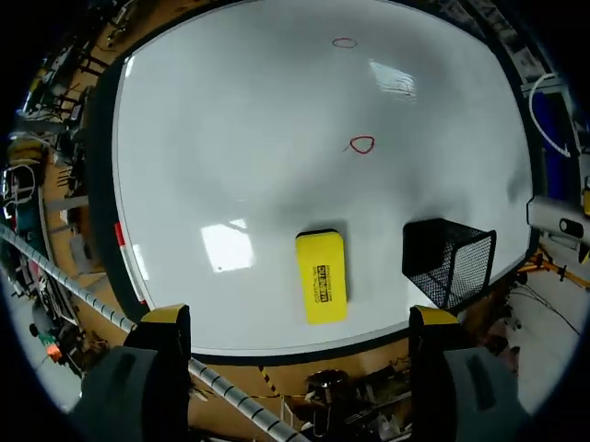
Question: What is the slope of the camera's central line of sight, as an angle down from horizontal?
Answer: about 80°

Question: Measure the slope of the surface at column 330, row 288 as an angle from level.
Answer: about 0°

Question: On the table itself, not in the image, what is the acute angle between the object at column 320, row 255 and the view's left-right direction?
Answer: about 82°

